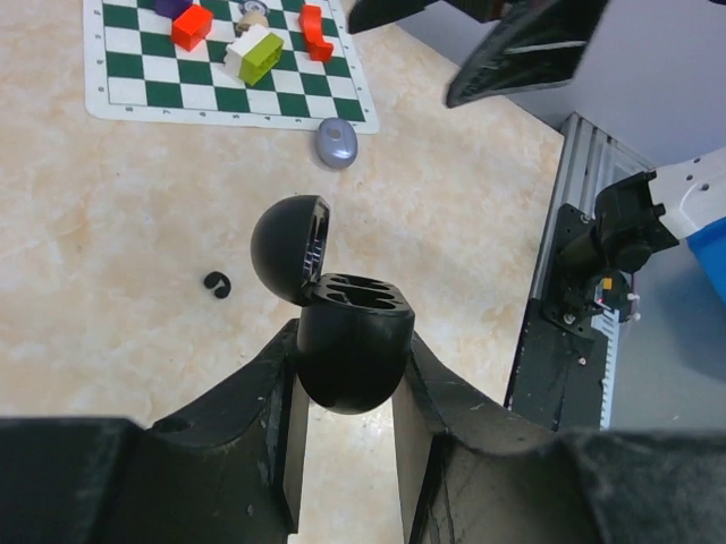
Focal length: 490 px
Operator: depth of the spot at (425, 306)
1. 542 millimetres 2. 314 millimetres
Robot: 1
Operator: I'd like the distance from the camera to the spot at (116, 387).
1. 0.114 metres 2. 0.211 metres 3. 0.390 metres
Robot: 3
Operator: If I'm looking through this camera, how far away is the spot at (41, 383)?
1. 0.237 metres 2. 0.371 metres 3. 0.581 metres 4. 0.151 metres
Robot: 2
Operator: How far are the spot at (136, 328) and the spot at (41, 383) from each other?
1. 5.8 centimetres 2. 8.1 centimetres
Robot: 2
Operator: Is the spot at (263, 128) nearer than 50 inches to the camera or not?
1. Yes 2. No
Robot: 1
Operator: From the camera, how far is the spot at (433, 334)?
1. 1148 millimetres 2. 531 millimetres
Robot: 2
